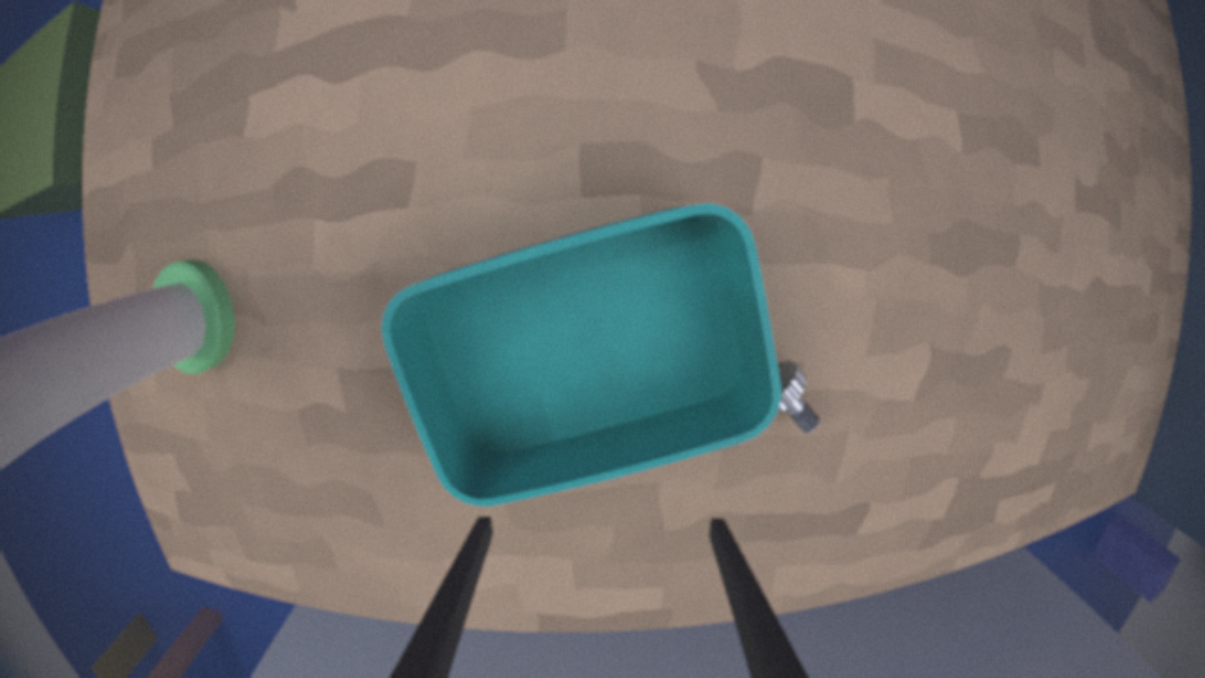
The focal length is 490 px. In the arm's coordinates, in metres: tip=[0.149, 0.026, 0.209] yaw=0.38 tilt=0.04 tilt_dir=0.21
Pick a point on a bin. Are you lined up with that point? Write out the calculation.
Bin: pixel (588, 355)
Where the gripper would land: (591, 362)
Offset right in the picture ≈ -0.001 m
Offset up in the picture ≈ 0.005 m
Picture right, in the arm's axes = (cos(yaw), sin(yaw)) = (cos(0.38), sin(0.38)) = (0.929, 0.371)
Picture up, in the arm's axes = (-sin(yaw), cos(yaw)) = (-0.371, 0.929)
Move = offset right * picture right + offset up * picture up = -0.001 * (0.929, 0.371) + 0.005 * (-0.371, 0.929) = (-0.003, 0.004) m
Target = tip + move = (0.149, 0.026) + (-0.003, 0.004) = (0.146, 0.030) m
Distance to move = sqrt((-0.003)^2 + 0.004^2) = 0.005 m
Lined up (within 0.02 m)? 0.005 < 0.02, so yes
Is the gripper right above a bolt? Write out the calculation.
Bolt: pixel (791, 392)
Where the gripper would land: (591, 362)
Offset right in the picture ≈ 0.125 m
Offset up in the picture ≈ -0.010 m
Picture right, in the arm's axes = (cos(yaw), sin(yaw)) = (cos(0.38), sin(0.38)) = (0.929, 0.371)
Picture up, in the arm's axes = (-sin(yaw), cos(yaw)) = (-0.371, 0.929)
Move = offset right * picture right + offset up * picture up = 0.125 * (0.929, 0.371) + (-0.010) * (-0.371, 0.929) = (0.120, 0.037) m
Target = tip + move = (0.149, 0.026) + (0.120, 0.037) = (0.269, 0.063) m
Distance to move = sqrt(0.120^2 + 0.037^2) = 0.126 m
Lined up (within 0.02 m)? 0.126 >= 0.02, so no
